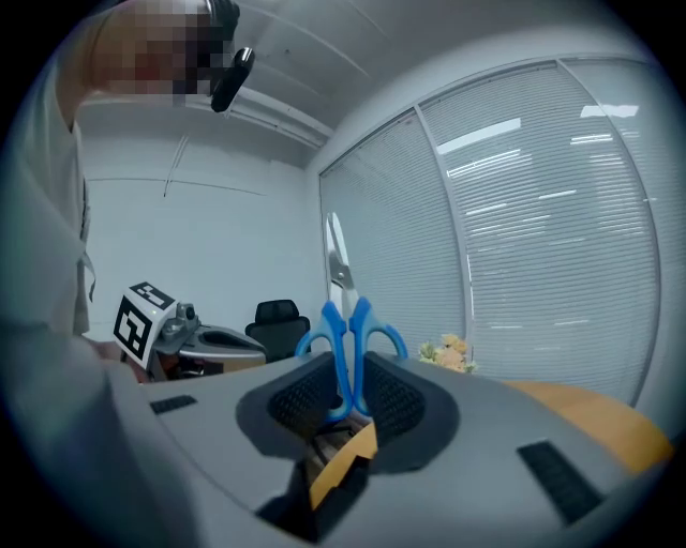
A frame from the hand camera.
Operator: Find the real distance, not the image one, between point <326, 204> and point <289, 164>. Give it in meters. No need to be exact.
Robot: approx. 0.8 metres
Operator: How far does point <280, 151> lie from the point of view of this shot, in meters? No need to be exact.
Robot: approx. 1.6 metres
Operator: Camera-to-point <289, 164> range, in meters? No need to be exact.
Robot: approx. 1.6 metres
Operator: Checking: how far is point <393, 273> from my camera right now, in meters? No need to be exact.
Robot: approx. 1.0 metres
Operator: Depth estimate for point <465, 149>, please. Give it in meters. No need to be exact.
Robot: approx. 0.6 metres
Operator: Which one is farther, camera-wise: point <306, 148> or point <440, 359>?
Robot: point <306, 148>
